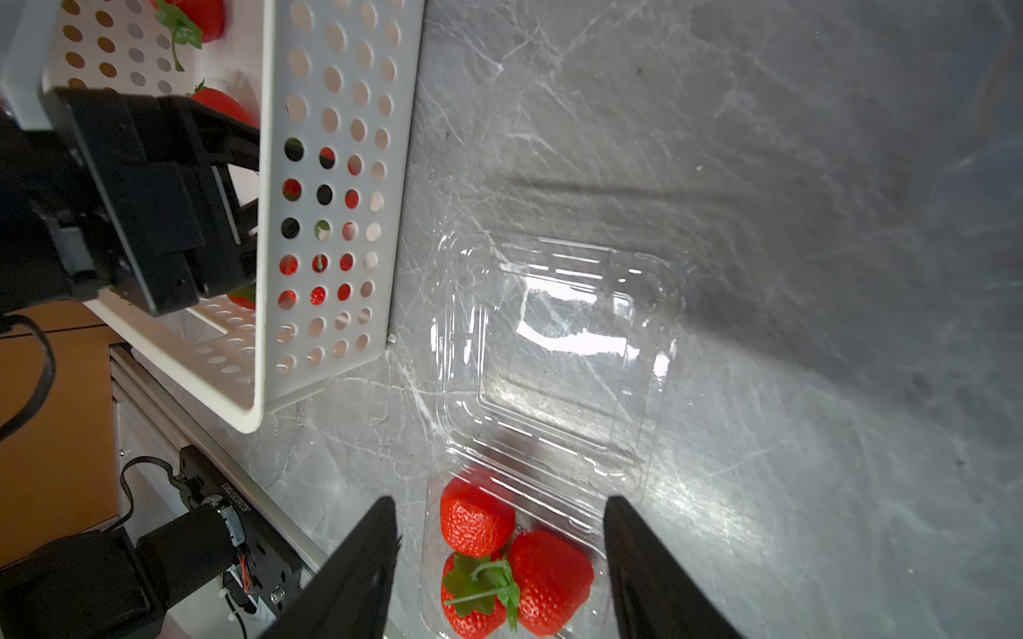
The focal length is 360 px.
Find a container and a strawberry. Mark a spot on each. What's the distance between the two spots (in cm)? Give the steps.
Container: at (555, 320), depth ≈ 17.3 cm
Strawberry: at (552, 571), depth ≈ 16.4 cm
Gap in the image plane ≈ 10.7 cm
Depth gap = 17.3 - 16.4 = 0.9 cm
Straight-line distance = sqrt(gap in the image plane^2 + depth gap^2) = sqrt(10.7^2 + 0.9^2) = 10.7 cm
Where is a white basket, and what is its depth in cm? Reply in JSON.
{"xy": [332, 67], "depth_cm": 15.0}
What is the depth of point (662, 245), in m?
0.147
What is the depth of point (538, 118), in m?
0.164
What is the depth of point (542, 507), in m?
0.191
